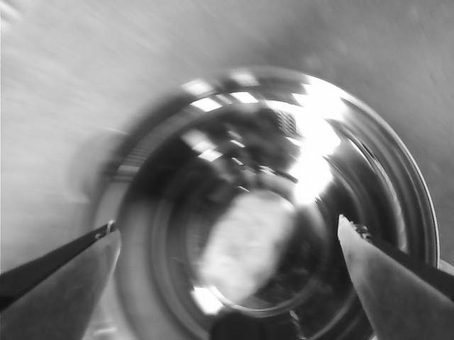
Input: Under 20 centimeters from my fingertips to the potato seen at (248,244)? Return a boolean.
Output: True
